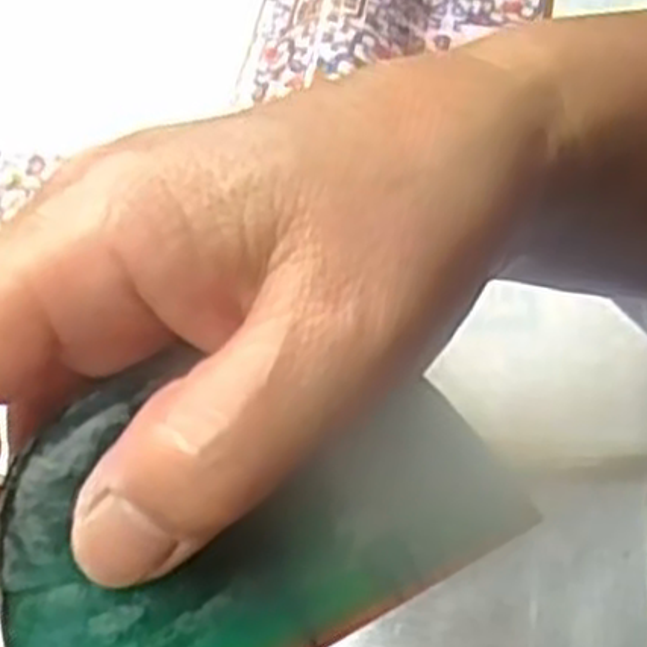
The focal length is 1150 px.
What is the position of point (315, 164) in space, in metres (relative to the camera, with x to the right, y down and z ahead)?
(-0.001, -0.025, 0.183)

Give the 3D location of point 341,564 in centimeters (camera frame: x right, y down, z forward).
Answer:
(0.3, 4.3, 20.2)

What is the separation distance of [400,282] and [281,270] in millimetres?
19

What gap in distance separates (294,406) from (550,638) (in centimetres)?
22.6

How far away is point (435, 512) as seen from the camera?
208 millimetres

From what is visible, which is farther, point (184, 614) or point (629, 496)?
point (629, 496)

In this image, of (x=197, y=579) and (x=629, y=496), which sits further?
(x=629, y=496)

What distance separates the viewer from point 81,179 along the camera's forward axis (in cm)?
18.1

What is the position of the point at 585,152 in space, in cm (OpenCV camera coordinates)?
(5.0, -3.3, 21.9)

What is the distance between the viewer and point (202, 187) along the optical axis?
0.589 feet

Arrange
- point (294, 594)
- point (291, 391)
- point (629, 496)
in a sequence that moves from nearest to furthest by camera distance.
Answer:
point (291, 391) < point (294, 594) < point (629, 496)

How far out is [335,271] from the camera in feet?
0.582

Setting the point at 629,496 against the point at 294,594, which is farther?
the point at 629,496

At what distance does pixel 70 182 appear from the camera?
0.182m

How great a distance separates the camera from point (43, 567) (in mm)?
188

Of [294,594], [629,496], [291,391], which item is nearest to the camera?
[291,391]

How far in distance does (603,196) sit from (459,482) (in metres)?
0.069

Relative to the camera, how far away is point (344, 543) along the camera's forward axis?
0.662 ft

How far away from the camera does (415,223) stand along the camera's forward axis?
18.3cm

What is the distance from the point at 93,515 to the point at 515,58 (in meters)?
0.115

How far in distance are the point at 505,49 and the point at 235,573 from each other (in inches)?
4.33

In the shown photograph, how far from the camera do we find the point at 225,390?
175mm

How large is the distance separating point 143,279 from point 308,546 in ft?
0.184
